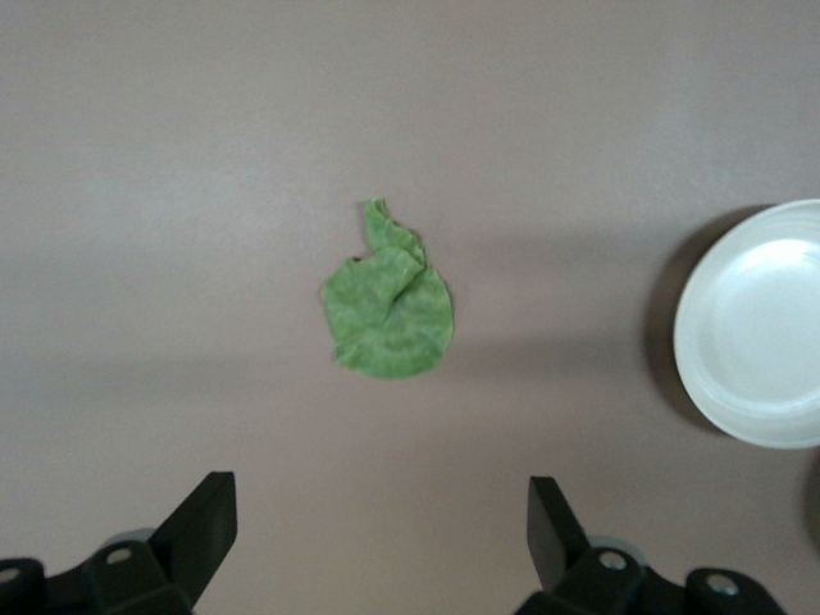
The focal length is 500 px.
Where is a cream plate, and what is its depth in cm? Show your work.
Location: (747, 320)
Opposite edges: (746, 221), (746, 440)
Size in the image = 440 - 221 = 219 px
Actual size: about 17.9 cm
Distance from the camera = focal length * actual size / size in the image = 500 * 17.9 / 219 = 40.9 cm
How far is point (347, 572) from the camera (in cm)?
44.9
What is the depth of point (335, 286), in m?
0.40
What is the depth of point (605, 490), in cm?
43.5
